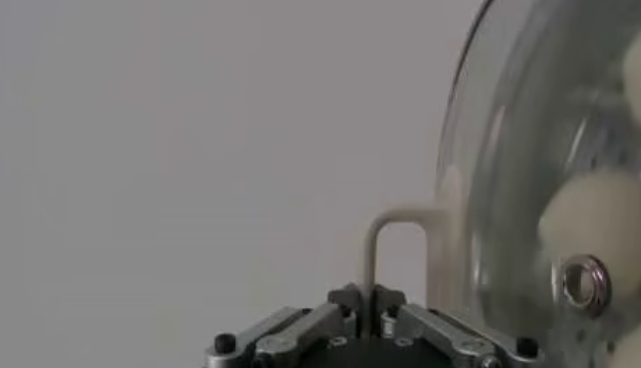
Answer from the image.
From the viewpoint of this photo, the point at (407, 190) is 58.5 centimetres away.
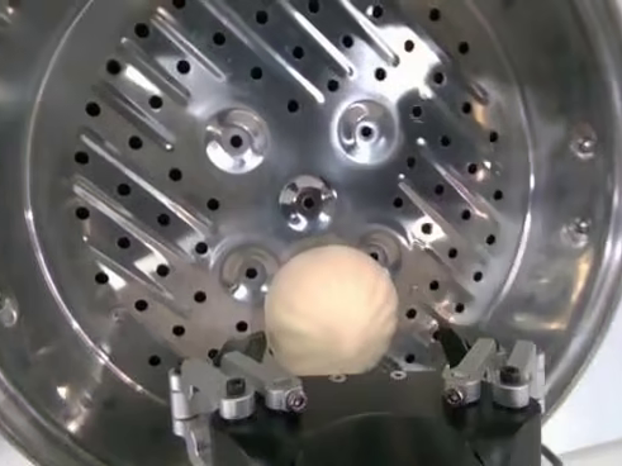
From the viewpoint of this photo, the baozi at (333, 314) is 20.3 centimetres away.
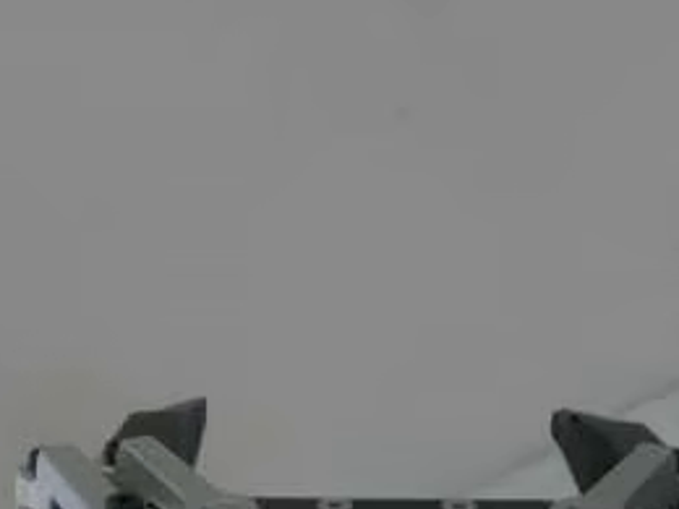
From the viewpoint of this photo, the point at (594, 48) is 62.4 centimetres away.
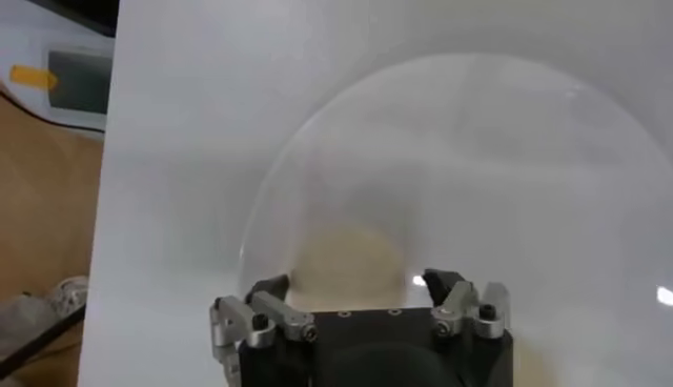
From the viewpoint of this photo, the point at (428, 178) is 23.8 centimetres away.
